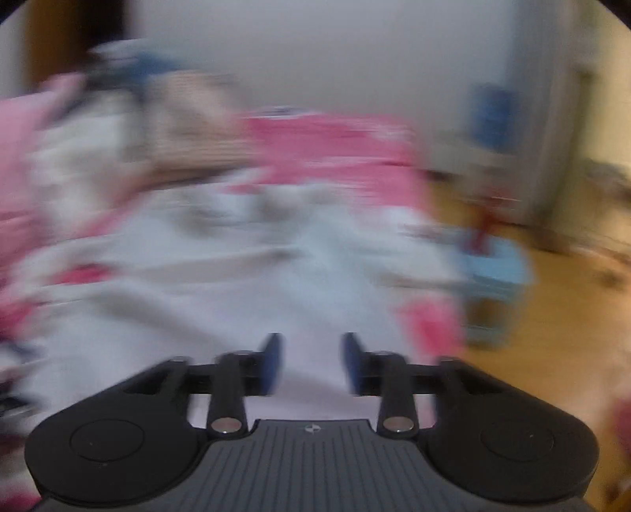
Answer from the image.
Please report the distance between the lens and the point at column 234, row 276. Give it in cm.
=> 30.4 centimeters
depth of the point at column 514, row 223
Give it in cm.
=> 133.2 centimeters
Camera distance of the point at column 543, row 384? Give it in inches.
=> 26.1 inches
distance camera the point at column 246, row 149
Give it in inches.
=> 19.8 inches
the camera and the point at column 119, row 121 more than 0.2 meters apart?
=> yes
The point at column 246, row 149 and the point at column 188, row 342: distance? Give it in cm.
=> 39.0 centimeters
